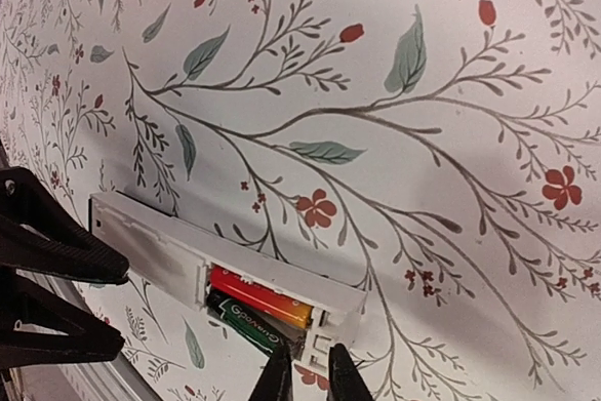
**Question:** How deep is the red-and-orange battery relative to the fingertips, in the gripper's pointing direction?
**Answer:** 28mm.

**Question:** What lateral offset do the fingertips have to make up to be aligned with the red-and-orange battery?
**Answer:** Left 16mm.

